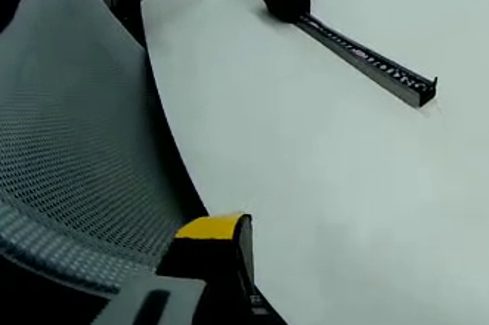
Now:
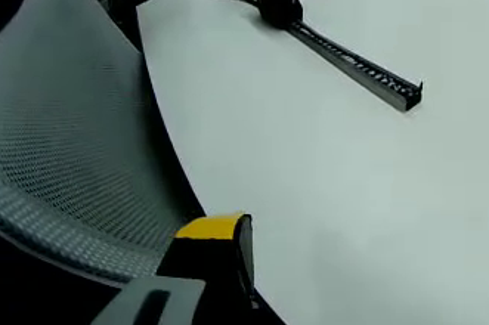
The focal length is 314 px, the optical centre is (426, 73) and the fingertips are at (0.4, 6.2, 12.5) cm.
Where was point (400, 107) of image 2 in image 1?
[413, 102]
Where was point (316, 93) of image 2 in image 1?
[326, 88]
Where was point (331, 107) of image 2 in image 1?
[341, 102]
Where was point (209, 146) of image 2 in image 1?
[213, 144]
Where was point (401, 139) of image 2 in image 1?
[412, 135]
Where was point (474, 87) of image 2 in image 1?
out of view
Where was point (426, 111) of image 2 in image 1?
[439, 106]
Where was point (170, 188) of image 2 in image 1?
[172, 187]
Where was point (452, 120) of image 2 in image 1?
[465, 116]
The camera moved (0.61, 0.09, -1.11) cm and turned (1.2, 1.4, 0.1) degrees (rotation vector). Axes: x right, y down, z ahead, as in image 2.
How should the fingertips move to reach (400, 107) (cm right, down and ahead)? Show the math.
Same point in image 1: (413, 102)
Lens distortion: small
With the camera's turn undone = (413, 102) rotated by (-1.2, -1.4, -0.1) degrees = (405, 109)
Shift in x = 405 - 400 = 5 px, too small to triangulate
Estimated depth ≈ 31.9 cm
Right of the camera = (x - centre x) · depth / focal length = (400 - 426) · 31.9 / 314 = -2.6 cm
Down from the camera = (y - centre y) · depth / focal length = (107 - 73) · 31.9 / 314 = 3.5 cm
Offset = (right, down, depth) - fingertips = (-2.6, 3.5, 31.9) - (0.4, 6.2, 12.5) = (-3.0, -2.7, 19.4) cm
Between the fingers? no
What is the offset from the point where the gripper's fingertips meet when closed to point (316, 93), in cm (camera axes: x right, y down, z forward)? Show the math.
Same point in image 1: (326, 88)
Lens distortion: small
With the camera's turn undone = (326, 88) rotated by (-1.2, -1.4, -0.1) degrees = (317, 95)
Shift in y = 95 - 93 = 2 px, too small to triangulate
Estimated depth ≈ 32.7 cm
Right of the camera ≈ -11.9 cm
Down from the camera ≈ 2.2 cm
Offset = (right, down, depth) - fingertips = (-11.9, 2.2, 32.7) - (0.4, 6.2, 12.5) = (-12.3, -4.0, 20.2) cm
Between the fingers? no
